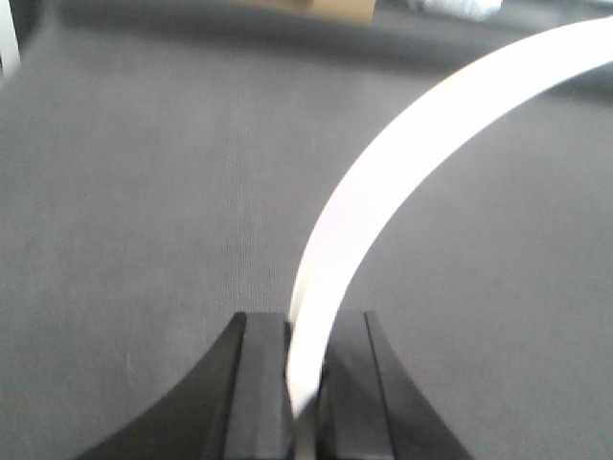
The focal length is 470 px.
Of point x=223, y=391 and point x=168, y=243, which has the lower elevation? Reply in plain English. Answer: Of point x=223, y=391 and point x=168, y=243, point x=168, y=243 is lower.
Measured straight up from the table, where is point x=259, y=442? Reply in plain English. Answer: Measured up from the table, point x=259, y=442 is at 28.5 centimeters.
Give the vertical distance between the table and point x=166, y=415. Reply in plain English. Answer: Measured up from the table, point x=166, y=415 is at 28.5 centimeters.
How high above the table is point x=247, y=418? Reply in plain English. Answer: Measured up from the table, point x=247, y=418 is at 28.4 centimeters.
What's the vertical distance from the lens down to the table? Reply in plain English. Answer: The camera is 36.3 centimeters above the table.
